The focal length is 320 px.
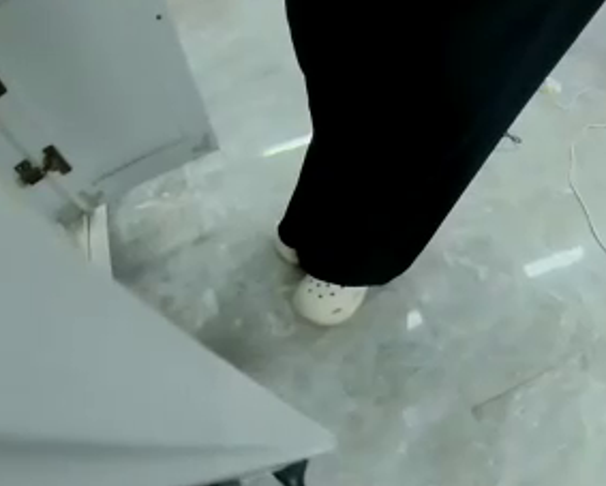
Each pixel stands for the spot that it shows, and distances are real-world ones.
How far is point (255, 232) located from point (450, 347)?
0.529 m

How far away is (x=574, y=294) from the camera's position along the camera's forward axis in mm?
647

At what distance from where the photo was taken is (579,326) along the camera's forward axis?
59.9cm

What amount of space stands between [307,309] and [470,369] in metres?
0.368

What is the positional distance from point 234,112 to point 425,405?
1031 millimetres

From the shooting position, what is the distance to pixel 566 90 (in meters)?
1.173

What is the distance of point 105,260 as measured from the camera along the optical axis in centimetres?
59.6

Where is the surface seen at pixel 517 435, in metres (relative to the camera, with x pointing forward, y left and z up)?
(0.482, -0.437, -0.376)

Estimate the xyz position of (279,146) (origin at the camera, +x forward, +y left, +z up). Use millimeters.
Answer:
(976, 70, 277)

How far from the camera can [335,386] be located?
23.23 inches

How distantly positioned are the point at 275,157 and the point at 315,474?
0.809 metres

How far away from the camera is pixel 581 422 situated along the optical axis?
0.470 metres

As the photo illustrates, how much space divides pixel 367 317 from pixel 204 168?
62.9cm

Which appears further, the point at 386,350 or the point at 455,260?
the point at 455,260

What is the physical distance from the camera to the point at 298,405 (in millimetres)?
577

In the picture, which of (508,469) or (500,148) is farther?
(500,148)

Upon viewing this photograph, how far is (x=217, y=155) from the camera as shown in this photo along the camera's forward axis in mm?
985

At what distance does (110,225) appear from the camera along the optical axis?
2.927ft

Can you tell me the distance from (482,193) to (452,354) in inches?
18.96

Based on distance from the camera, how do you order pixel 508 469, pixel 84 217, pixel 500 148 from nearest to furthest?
pixel 508 469
pixel 84 217
pixel 500 148

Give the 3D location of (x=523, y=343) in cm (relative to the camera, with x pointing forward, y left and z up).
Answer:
(59.2, -49.4, -20.2)

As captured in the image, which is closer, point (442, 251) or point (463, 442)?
point (463, 442)

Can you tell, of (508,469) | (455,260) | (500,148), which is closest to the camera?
(508,469)
